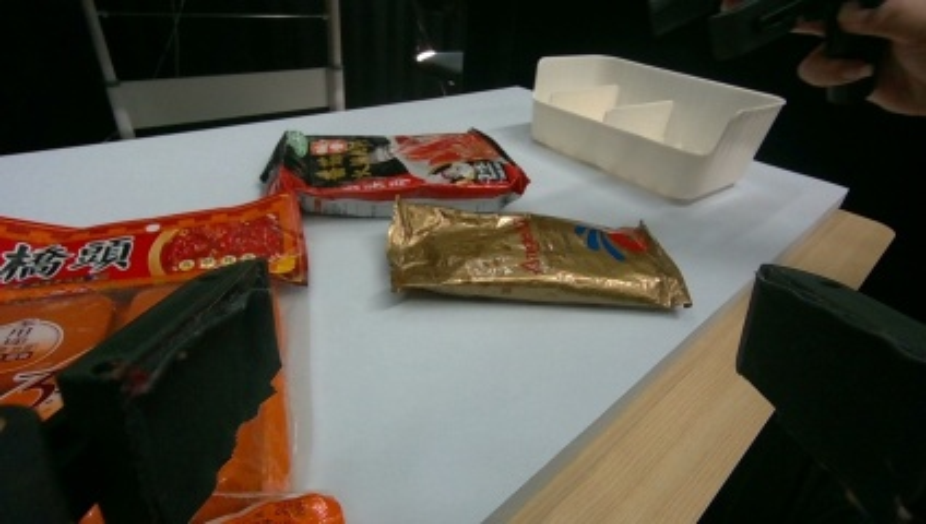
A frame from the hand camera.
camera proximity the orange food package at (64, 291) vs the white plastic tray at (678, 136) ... orange food package
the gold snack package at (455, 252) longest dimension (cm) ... 19.2
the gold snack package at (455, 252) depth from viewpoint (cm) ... 30.2
